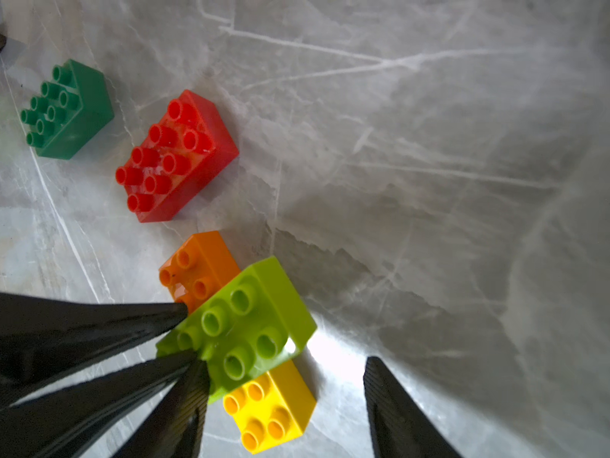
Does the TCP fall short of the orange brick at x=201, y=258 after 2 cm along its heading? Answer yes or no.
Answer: Yes
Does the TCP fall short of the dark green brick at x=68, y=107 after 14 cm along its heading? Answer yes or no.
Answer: No
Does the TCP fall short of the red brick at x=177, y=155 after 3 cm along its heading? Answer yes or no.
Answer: Yes
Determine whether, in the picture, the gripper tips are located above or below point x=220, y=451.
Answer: In the picture, the gripper tips are above point x=220, y=451.
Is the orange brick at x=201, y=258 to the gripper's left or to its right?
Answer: The answer is left.
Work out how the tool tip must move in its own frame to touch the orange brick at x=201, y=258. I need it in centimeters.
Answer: The TCP reaches the orange brick at x=201, y=258 after a tool-frame translation of 3.9 cm to the left, 2.0 cm up and 4.2 cm forward.
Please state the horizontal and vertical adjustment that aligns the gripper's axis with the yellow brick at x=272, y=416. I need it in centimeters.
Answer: 0.4 cm to the left and 2.9 cm down, then it's aligned.
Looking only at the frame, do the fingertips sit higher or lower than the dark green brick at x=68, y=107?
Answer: The fingertips are lower in the frame.
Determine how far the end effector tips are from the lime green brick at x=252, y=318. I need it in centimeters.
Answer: Looks like 2.4 cm.
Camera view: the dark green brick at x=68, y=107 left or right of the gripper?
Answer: Hmm, left.
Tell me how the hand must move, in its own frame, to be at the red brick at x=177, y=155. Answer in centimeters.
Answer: In the gripper frame, the offset from the fingertips to the red brick at x=177, y=155 is 5.1 cm to the left, 6.2 cm up and 6.2 cm forward.
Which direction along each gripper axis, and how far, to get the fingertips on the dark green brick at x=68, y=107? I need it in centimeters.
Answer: Using the gripper's own axes, the move from the fingertips to the dark green brick at x=68, y=107 is 13.0 cm to the left, 8.0 cm up and 10.6 cm forward.
